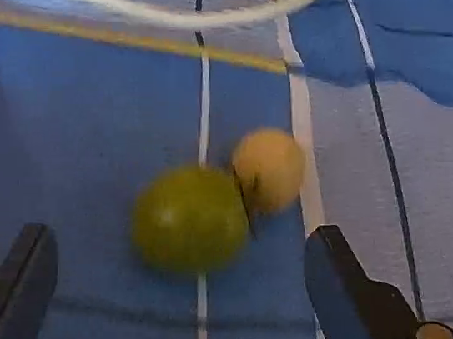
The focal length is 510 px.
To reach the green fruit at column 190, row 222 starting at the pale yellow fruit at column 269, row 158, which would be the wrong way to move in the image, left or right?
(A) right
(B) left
A
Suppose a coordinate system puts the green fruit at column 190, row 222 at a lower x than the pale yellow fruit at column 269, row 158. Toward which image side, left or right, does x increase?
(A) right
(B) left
A
